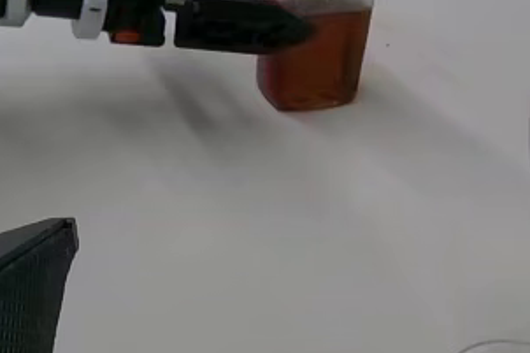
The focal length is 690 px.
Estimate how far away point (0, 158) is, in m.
0.37
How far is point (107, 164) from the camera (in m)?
0.37
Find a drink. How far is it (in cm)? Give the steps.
Position in the image: (313, 76)
Edges: (260, 59), (362, 59)
Span in pixels = 362 - 260 = 102 px
True span: about 6.2 cm
Distance = focal length * true span / span in pixels = 690 * 6.2 / 102 = 41.9 cm
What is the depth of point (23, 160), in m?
0.37
